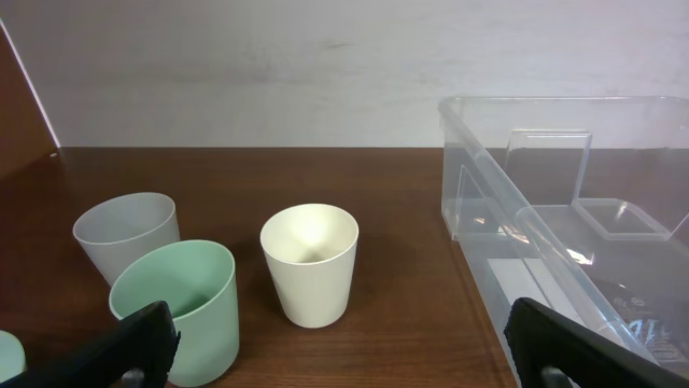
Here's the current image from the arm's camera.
Query: To give the mint green cup at (180, 275) more sideways clearance from the white cup at (309, 233), which way should the mint green cup at (180, 275) be slid in the image, right or left?
Result: left
Query: Which of the mint green cup at (180, 275) or the white cup at (309, 233) does not have the other one to its left, from the camera's view?
Result: the mint green cup
